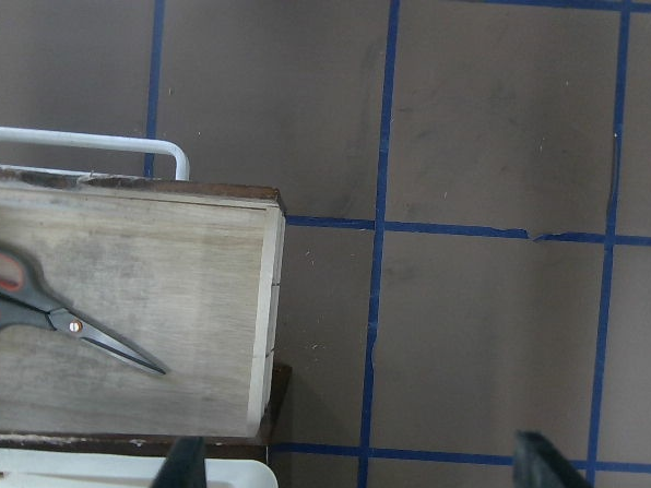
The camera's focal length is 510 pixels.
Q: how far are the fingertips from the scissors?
0.365 meters
